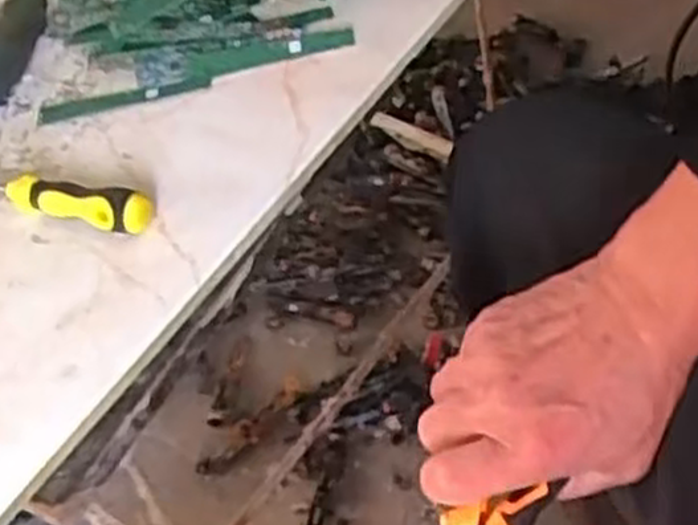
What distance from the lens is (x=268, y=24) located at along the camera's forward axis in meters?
0.602

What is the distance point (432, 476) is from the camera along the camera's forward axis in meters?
0.426

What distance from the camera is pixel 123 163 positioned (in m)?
0.560

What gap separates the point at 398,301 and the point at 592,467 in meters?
0.568

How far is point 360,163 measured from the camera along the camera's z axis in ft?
3.493

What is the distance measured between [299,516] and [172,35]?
17.66 inches

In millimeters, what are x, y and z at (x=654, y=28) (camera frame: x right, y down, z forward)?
(331, -253, 1107)

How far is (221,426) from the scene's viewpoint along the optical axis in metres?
0.950

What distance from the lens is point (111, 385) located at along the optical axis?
47.8cm

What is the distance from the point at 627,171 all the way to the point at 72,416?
273 mm

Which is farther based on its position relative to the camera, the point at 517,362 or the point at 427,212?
the point at 427,212

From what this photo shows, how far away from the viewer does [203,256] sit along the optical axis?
20.21 inches

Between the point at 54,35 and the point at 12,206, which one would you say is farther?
the point at 54,35

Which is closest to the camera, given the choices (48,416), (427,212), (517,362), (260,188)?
(517,362)

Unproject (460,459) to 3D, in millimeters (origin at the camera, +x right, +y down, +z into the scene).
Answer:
(45, 79, 419)

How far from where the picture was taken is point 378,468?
90.7 centimetres

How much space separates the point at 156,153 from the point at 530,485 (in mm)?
268

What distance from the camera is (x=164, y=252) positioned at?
51.7 cm

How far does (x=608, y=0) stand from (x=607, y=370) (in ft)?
2.638

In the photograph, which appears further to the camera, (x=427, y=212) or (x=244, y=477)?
(x=427, y=212)

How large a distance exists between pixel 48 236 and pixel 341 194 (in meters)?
0.546

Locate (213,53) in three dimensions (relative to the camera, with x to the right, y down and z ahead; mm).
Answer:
(-76, -117, 592)

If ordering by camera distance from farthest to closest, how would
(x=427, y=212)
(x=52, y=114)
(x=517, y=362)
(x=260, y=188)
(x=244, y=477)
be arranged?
(x=427, y=212) → (x=244, y=477) → (x=52, y=114) → (x=260, y=188) → (x=517, y=362)
